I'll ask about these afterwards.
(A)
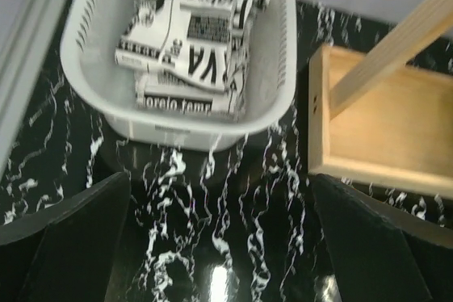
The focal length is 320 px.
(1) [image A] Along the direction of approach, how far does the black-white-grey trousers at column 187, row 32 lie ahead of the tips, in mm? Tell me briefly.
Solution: 377 millimetres along the approach axis.
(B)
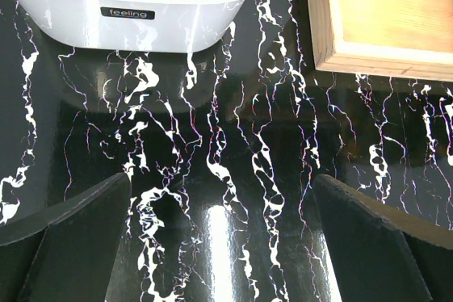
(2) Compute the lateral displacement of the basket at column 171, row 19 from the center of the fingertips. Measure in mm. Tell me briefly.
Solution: Probably 52 millimetres to the left.
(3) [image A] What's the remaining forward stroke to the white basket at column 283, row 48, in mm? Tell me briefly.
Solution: 297 millimetres more.
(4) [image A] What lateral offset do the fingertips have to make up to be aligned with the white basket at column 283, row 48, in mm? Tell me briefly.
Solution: Probably 77 millimetres to the right.
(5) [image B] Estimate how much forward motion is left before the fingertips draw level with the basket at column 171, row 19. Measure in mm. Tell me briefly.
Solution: Approx. 190 millimetres.
